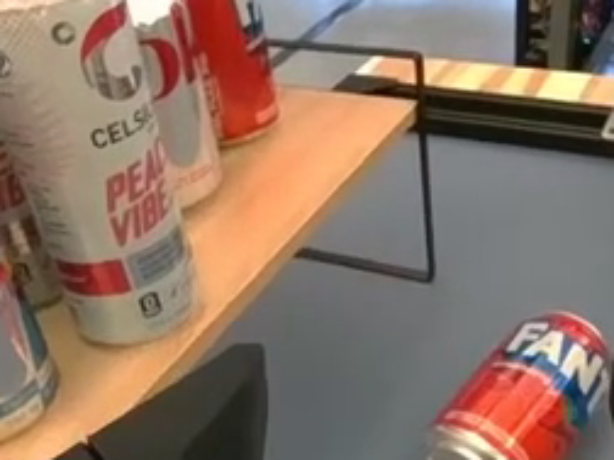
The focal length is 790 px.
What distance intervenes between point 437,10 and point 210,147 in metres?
2.986

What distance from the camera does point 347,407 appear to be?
0.483 m

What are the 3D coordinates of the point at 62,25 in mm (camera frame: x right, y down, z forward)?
(-78, -66, 261)

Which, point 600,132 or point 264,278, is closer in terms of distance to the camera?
point 264,278

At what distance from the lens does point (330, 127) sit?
49.4cm

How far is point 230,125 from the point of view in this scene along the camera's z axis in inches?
18.84

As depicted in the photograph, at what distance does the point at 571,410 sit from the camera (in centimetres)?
40.1

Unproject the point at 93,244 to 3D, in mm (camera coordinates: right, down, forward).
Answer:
(-80, 6, 304)

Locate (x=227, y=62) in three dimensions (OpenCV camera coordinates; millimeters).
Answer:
(-45, -96, 460)

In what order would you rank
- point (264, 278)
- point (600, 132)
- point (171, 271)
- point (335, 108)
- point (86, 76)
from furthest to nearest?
1. point (600, 132)
2. point (335, 108)
3. point (264, 278)
4. point (171, 271)
5. point (86, 76)

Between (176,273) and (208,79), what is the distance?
0.552 feet

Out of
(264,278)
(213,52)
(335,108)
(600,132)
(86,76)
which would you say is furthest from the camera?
(600,132)

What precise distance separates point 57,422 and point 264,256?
124 mm

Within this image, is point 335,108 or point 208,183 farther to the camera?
point 335,108

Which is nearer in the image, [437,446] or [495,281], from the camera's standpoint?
[437,446]

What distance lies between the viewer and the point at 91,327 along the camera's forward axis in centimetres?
33.0

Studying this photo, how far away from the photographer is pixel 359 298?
0.574m

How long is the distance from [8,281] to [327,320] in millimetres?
303

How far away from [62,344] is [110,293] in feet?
0.145

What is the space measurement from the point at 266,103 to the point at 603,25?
222.3cm

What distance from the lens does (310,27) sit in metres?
3.172

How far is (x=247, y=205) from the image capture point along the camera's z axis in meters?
0.425

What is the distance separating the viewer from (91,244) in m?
0.304
